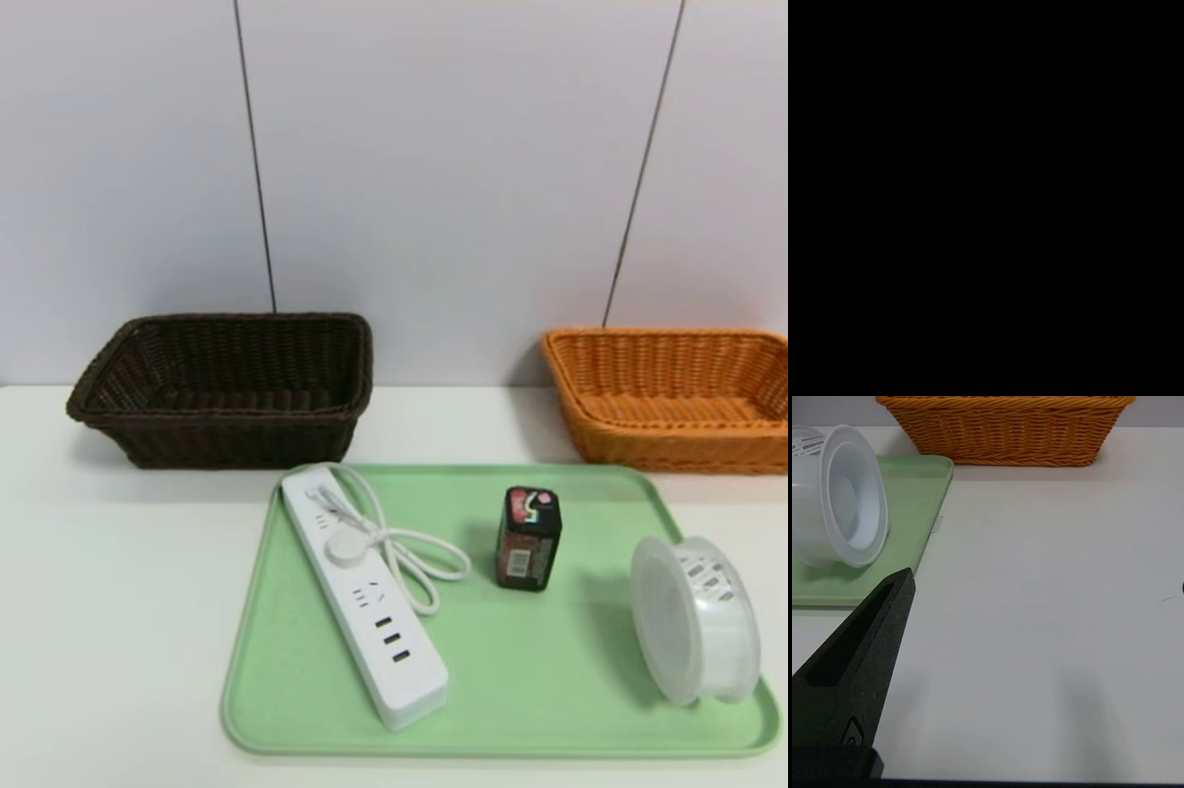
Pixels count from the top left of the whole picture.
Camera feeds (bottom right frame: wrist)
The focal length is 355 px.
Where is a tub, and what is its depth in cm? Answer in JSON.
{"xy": [826, 496], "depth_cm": 23.4}
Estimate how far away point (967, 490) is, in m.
0.408
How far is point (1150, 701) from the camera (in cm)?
20.7
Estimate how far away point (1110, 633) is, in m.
0.246
